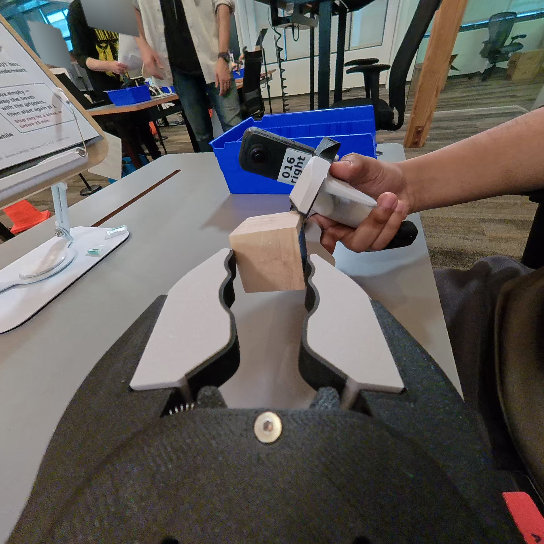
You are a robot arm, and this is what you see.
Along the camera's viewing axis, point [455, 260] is 1.2 m out.
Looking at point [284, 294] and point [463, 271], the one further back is point [463, 271].
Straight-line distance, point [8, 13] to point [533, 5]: 8.7 m.
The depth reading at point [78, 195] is 2.7 m.
